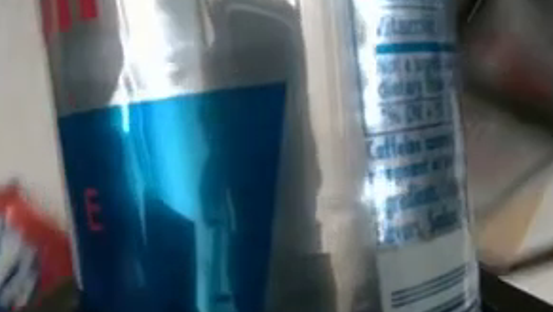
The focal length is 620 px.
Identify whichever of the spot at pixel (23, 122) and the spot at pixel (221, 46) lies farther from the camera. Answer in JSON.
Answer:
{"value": "spot at pixel (23, 122)"}
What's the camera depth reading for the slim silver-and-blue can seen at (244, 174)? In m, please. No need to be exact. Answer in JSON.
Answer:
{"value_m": 0.07}
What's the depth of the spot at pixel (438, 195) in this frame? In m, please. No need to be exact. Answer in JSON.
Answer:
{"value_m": 0.07}
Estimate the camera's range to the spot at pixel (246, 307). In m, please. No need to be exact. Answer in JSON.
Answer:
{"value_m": 0.07}
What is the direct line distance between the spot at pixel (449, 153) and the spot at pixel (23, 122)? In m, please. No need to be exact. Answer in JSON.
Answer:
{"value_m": 0.33}
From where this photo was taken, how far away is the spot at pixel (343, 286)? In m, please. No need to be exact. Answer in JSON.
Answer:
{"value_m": 0.07}
